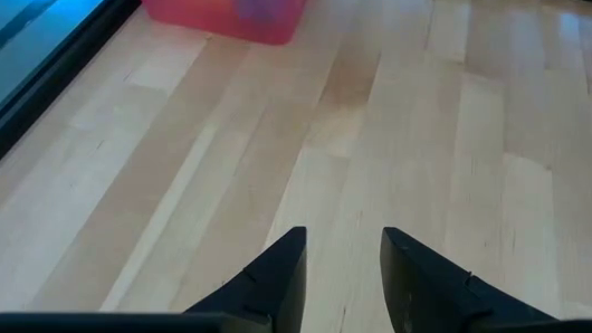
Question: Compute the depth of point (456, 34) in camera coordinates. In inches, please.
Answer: About 17.0 inches.

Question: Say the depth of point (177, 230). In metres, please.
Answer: About 0.289 metres.

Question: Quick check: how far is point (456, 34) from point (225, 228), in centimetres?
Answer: About 35.6 centimetres.

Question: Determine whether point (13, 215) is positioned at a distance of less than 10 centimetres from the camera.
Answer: No.

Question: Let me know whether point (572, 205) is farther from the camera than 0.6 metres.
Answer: No.

